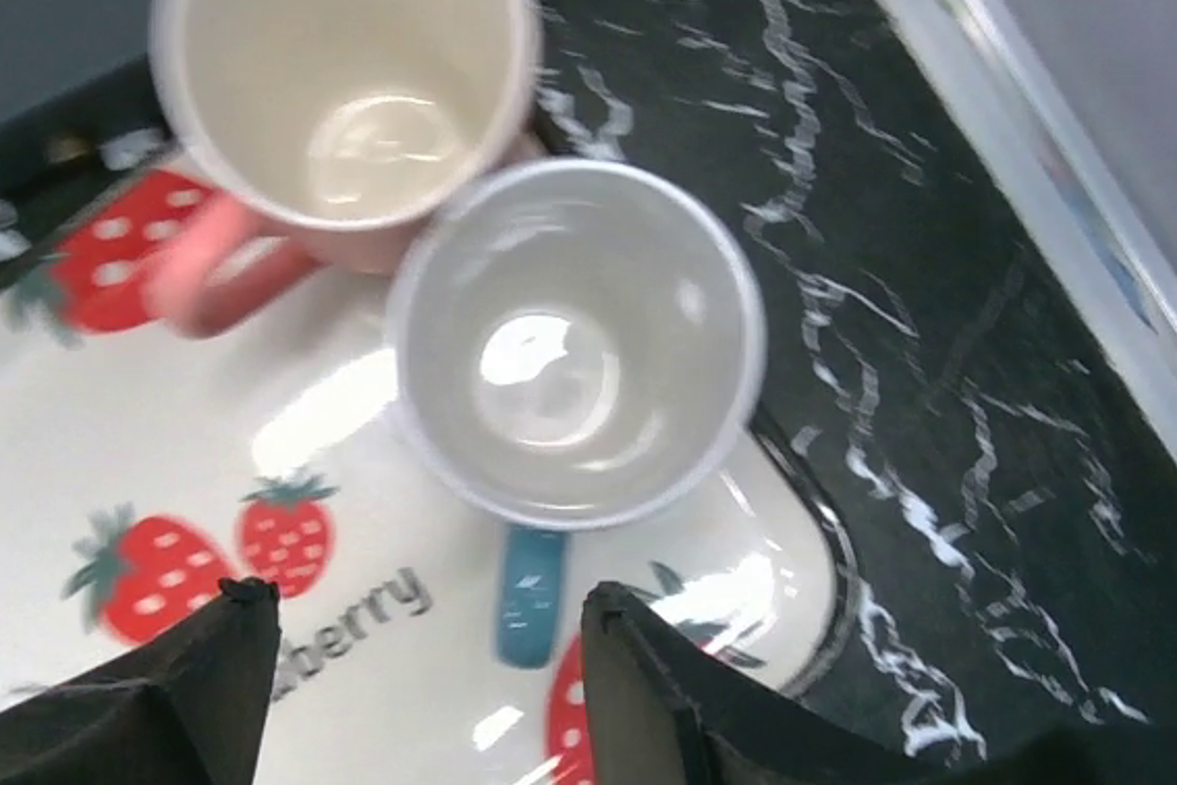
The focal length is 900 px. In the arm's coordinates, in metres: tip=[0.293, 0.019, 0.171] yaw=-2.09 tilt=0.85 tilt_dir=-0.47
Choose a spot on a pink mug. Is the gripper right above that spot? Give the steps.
Pink mug: pixel (324, 136)
Where the gripper would land: (466, 532)
Gap right in the image ~ -0.044 m
Gap up in the image ~ 0.127 m
Image right, in the arm's axes = (cos(yaw), sin(yaw)) = (cos(-2.09), sin(-2.09)) = (-0.496, -0.868)
Image up, in the arm's axes = (-sin(yaw), cos(yaw)) = (0.868, -0.496)
Move = gap right * image right + gap up * image up = -0.044 * (-0.496, -0.868) + 0.127 * (0.868, -0.496) = (0.132, -0.025) m
New position = tip + move = (0.293, 0.019) + (0.132, -0.025) = (0.425, -0.006) m
Length of the move = sqrt(0.132**2 + (-0.025)**2) = 0.134 m
Lined up (within 0.02 m)? 0.134 >= 0.02, so no
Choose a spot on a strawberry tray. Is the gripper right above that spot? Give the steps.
Strawberry tray: pixel (86, 464)
Where the gripper would land: (466, 532)
Gap right in the image ~ -0.129 m
Gap up in the image ~ 0.024 m
Image right, in the arm's axes = (cos(yaw), sin(yaw)) = (cos(-2.09), sin(-2.09)) = (-0.496, -0.868)
Image up, in the arm's axes = (-sin(yaw), cos(yaw)) = (0.868, -0.496)
Move = gap right * image right + gap up * image up = -0.129 * (-0.496, -0.868) + 0.024 * (0.868, -0.496) = (0.085, 0.100) m
New position = tip + move = (0.293, 0.019) + (0.085, 0.100) = (0.378, 0.119) m
Length of the move = sqrt(0.085**2 + 0.100**2) = 0.131 m
Lined up (within 0.02 m)? 0.131 >= 0.02, so no
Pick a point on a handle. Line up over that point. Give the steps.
Handle: pixel (202, 306)
Where the gripper would land: (466, 532)
Gap right in the image ~ -0.061 m
Gap up in the image ~ 0.062 m
Image right, in the arm's axes = (cos(yaw), sin(yaw)) = (cos(-2.09), sin(-2.09)) = (-0.496, -0.868)
Image up, in the arm's axes = (-sin(yaw), cos(yaw)) = (0.868, -0.496)
Move = gap right * image right + gap up * image up = -0.061 * (-0.496, -0.868) + 0.062 * (0.868, -0.496) = (0.084, 0.022) m
New position = tip + move = (0.293, 0.019) + (0.084, 0.022) = (0.377, 0.041) m
Length of the move = sqrt(0.084**2 + 0.022**2) = 0.087 m
Lined up to begin with (within 0.02 m)? 0.087 >= 0.02, so no
